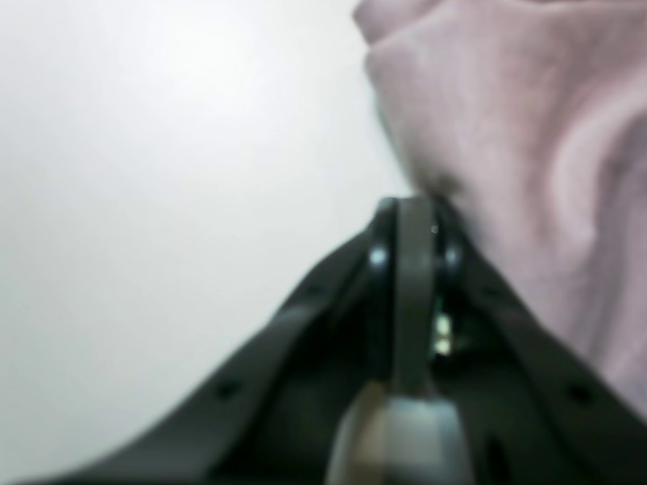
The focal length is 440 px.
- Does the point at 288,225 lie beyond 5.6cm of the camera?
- yes
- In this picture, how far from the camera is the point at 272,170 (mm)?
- approximately 99mm
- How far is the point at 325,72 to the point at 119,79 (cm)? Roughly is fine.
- approximately 4cm
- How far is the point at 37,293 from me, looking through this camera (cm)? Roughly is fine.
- approximately 10cm
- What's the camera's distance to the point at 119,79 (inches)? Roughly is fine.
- approximately 4in
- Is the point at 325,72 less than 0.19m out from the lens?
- yes
